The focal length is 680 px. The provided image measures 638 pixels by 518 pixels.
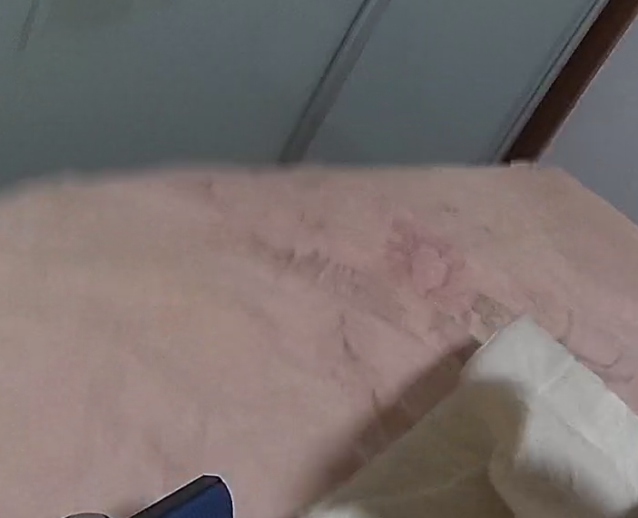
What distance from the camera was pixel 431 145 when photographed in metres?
1.318

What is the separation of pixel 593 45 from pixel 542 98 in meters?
0.184

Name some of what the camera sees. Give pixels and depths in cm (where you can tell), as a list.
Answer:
- white pants [510, 516]
- pink bed [103, 353]: 21.8 cm

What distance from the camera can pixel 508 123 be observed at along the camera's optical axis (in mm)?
1517

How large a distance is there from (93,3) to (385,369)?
1.707 feet

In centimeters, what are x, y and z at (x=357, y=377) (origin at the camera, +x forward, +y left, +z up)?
(27.0, -1.5, -4.8)

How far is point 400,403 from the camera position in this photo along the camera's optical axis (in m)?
0.275

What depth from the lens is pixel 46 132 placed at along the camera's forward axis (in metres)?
0.681

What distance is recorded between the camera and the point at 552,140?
164.6 centimetres

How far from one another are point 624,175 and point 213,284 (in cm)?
151.0

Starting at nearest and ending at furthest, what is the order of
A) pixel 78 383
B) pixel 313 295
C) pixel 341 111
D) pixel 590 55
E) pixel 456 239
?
pixel 78 383 < pixel 313 295 < pixel 456 239 < pixel 341 111 < pixel 590 55

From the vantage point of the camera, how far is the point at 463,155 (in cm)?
144.2

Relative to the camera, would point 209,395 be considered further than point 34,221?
No

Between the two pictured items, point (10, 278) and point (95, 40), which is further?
point (95, 40)

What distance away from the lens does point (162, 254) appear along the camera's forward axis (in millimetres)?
274

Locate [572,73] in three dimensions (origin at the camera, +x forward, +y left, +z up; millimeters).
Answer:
(1531, -595, 463)

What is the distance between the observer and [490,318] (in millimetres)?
383

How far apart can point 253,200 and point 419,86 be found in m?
0.867
